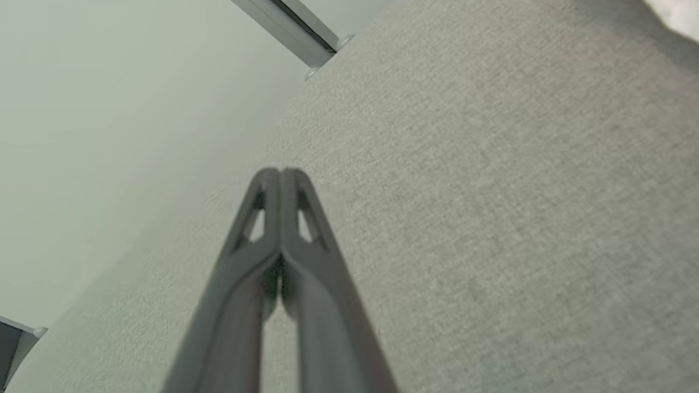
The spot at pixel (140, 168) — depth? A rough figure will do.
78 centimetres.
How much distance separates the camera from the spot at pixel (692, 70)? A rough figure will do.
17 centimetres.
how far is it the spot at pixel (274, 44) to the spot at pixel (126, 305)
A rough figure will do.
43 centimetres.
